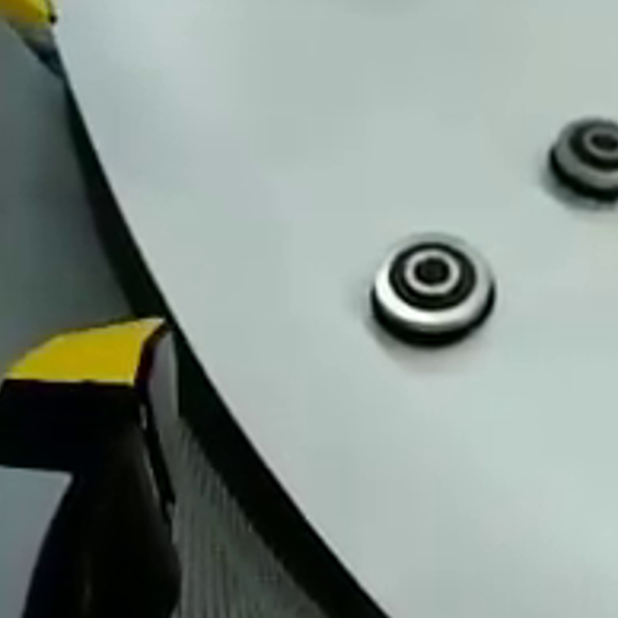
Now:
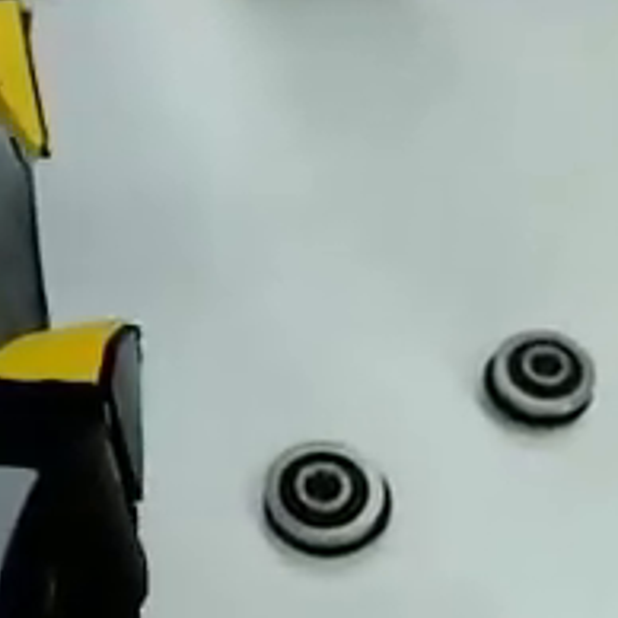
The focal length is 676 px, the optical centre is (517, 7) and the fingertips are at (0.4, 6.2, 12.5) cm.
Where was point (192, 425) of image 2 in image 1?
[281, 248]
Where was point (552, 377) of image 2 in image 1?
[613, 152]
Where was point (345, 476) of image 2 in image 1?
[452, 261]
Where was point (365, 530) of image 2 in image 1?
[475, 312]
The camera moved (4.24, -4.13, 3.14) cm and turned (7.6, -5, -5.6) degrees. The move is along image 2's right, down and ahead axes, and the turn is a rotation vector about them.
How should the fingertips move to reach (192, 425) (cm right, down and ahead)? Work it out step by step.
Match in image 1: (281, 248)
Lens distortion: too large to triangulate
Estimated depth ≈ 20.0 cm
Right of the camera ≈ -12.4 cm
Down from the camera ≈ 15.9 cm
Offset = (right, down, depth) − fingertips = (-12.4, 15.9, 20.0) − (0.4, 6.2, 12.5) = (-12.8, 9.7, 7.5) cm
Between the fingers? no
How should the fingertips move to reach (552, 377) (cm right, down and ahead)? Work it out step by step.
Match in image 1: (613, 152)
Lens distortion: too large to triangulate
Estimated depth ≈ 23.6 cm
Right of the camera ≈ 1.4 cm
Down from the camera ≈ 14.5 cm
Offset = (right, down, depth) − fingertips = (1.4, 14.5, 23.6) − (0.4, 6.2, 12.5) = (1.0, 8.3, 11.1) cm
Between the fingers? no
